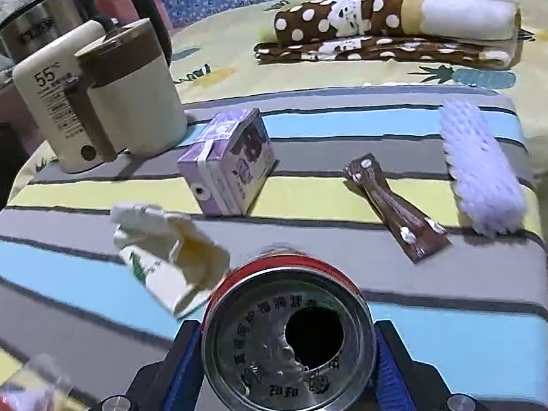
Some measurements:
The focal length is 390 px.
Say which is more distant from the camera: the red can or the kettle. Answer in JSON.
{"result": "kettle"}
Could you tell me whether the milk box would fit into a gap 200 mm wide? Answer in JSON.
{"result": true}
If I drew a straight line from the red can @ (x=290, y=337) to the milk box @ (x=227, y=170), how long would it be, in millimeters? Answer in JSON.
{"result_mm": 158}
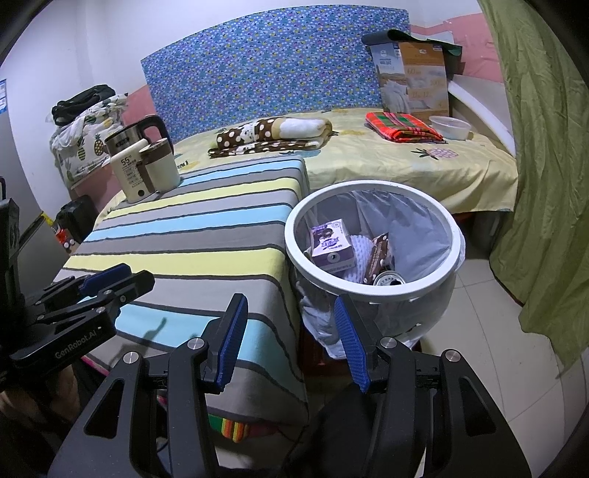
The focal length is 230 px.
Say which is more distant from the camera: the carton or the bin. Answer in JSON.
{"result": "carton"}
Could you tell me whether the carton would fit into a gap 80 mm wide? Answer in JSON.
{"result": true}
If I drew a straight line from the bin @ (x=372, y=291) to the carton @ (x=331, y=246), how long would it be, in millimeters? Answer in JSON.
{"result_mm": 88}
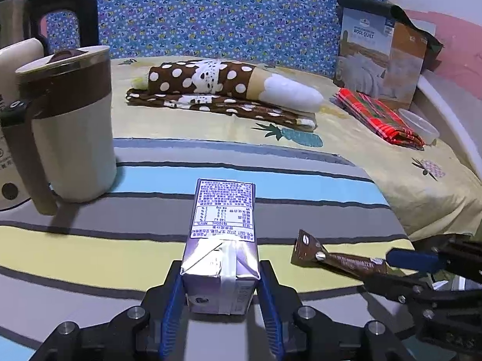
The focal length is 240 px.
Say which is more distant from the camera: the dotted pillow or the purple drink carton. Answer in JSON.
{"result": "dotted pillow"}
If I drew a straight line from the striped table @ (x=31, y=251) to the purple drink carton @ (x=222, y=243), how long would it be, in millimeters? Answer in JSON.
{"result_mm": 168}
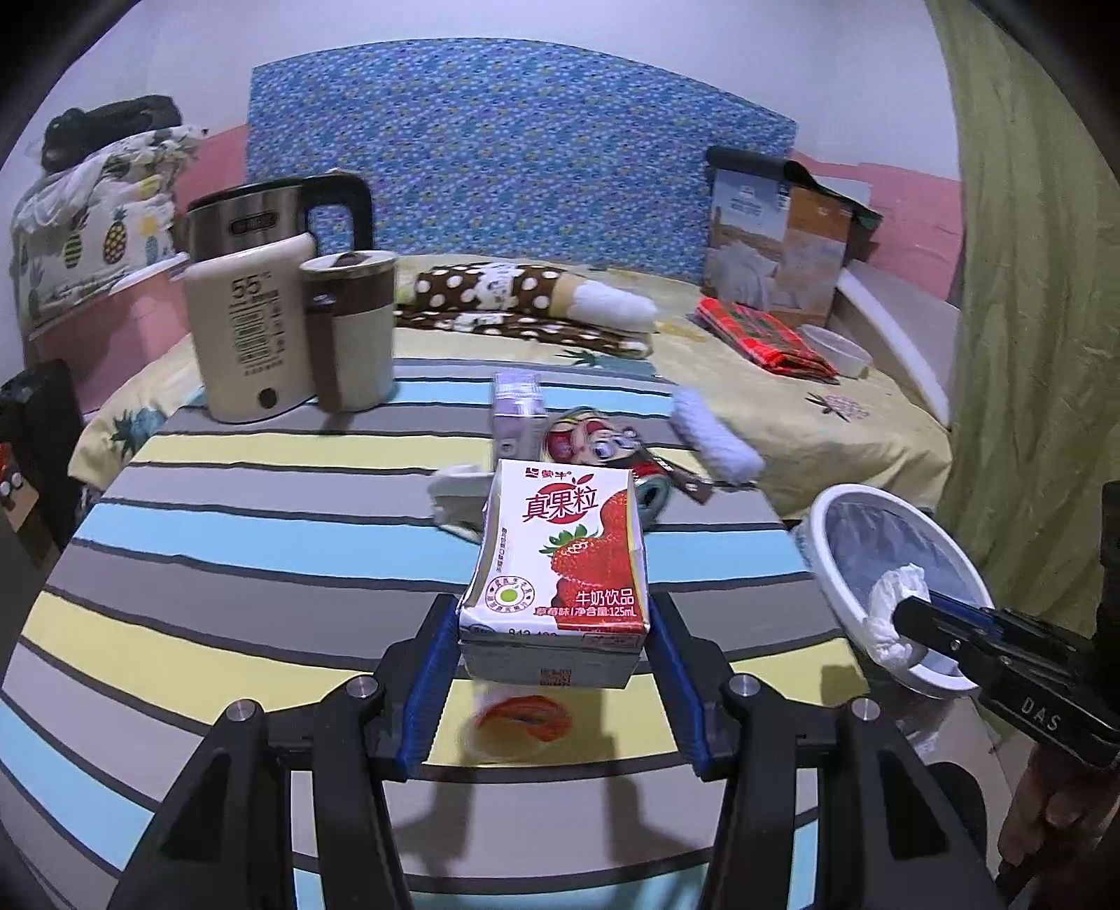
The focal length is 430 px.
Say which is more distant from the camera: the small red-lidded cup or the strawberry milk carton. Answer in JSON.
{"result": "small red-lidded cup"}
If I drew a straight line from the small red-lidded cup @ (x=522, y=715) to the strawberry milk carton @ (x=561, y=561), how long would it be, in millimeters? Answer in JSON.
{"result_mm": 70}
